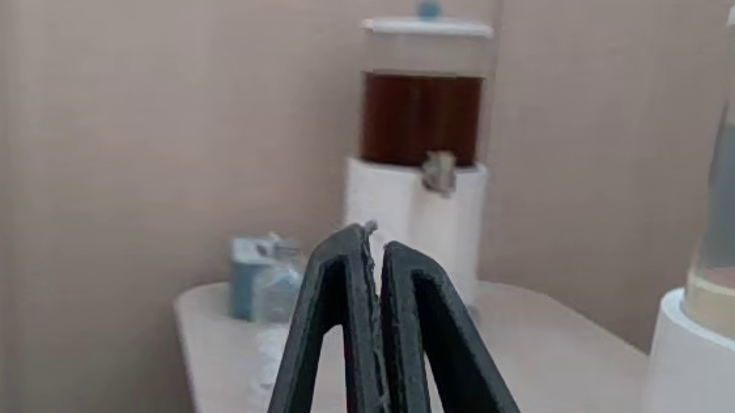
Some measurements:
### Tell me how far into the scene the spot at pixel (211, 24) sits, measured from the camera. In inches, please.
About 54.2in.

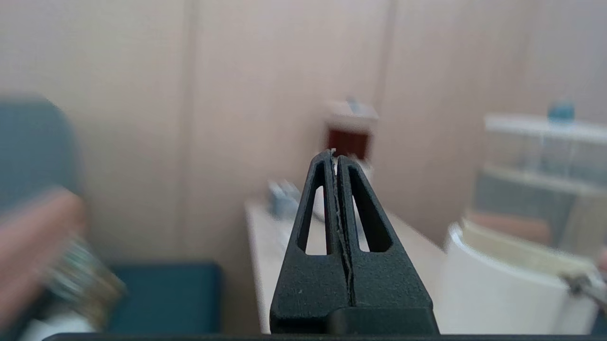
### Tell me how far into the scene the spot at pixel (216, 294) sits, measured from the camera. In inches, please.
About 48.1in.

